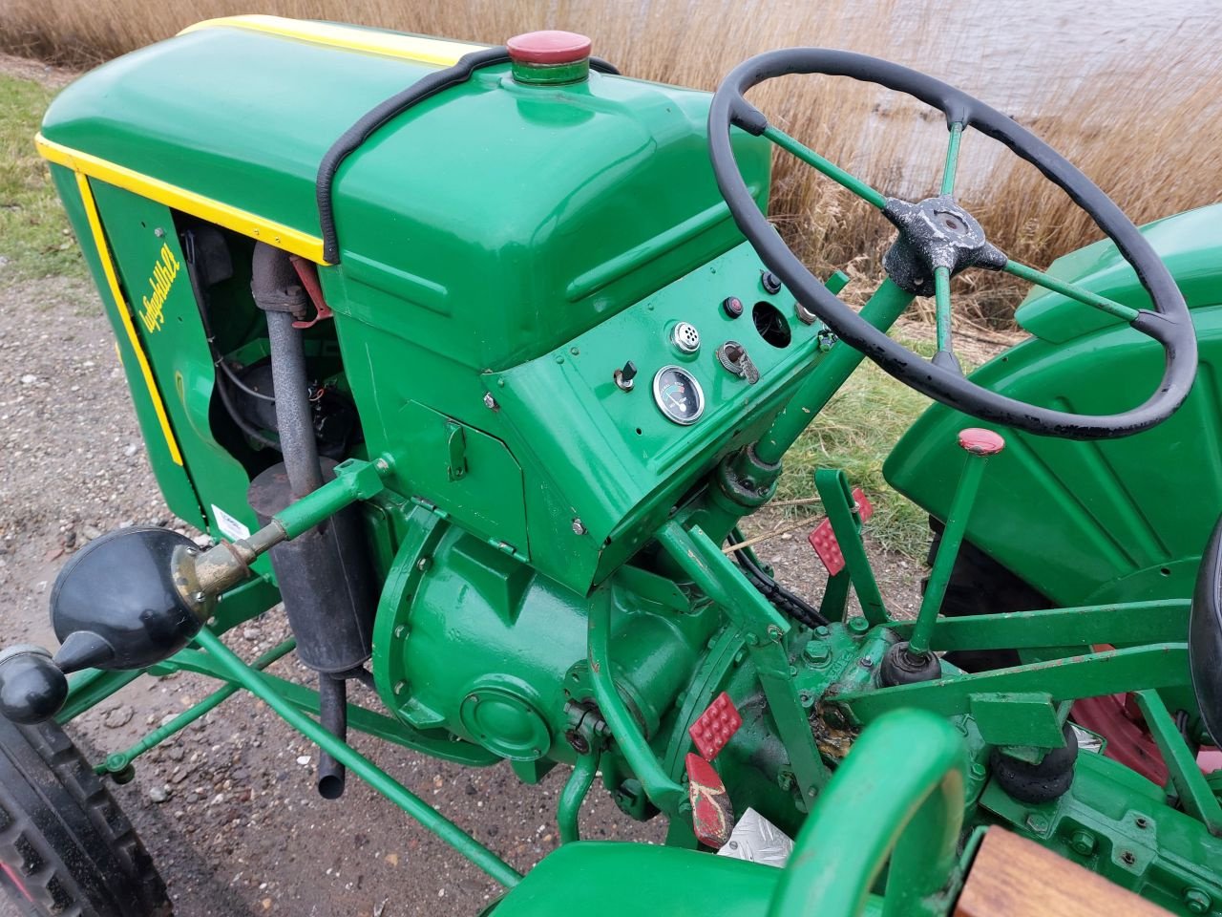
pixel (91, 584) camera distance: 4.8 feet
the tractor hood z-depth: 4.6 feet
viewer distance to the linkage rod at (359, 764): 5.5 feet
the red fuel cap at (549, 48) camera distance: 4.9 feet
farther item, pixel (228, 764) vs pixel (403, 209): pixel (228, 764)
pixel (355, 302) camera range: 4.9 feet
